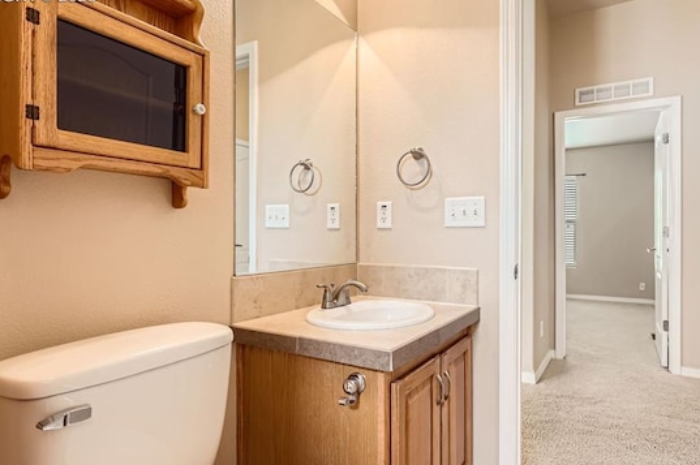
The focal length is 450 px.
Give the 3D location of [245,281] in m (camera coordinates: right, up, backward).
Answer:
(-0.35, -0.16, -1.51)

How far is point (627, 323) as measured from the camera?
5144 mm

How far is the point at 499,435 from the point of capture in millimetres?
1741

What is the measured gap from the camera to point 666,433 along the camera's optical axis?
244 centimetres

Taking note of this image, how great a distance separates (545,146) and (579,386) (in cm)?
183

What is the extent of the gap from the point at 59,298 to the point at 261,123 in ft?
2.99

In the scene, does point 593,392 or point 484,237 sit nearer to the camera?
point 484,237

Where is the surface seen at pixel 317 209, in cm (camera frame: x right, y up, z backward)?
(-14, 10, -194)

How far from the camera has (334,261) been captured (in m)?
1.99

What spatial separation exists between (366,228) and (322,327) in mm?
774

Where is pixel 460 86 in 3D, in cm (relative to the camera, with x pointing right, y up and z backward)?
(45, 59, -185)

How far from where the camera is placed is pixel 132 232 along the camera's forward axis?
3.82 ft

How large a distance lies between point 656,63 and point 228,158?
3.51m

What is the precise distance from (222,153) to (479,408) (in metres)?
1.36

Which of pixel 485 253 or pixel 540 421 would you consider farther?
pixel 540 421

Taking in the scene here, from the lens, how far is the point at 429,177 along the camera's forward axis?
1.92 metres

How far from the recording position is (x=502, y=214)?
1732 millimetres

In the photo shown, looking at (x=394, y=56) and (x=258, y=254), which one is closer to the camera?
(x=258, y=254)

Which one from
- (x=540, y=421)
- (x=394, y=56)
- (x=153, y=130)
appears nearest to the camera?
(x=153, y=130)

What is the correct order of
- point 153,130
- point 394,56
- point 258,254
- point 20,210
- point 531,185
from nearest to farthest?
point 20,210 < point 153,130 < point 258,254 < point 394,56 < point 531,185

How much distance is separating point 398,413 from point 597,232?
21.8 feet

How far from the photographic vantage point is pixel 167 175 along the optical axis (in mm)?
1165

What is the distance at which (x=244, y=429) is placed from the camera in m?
1.44
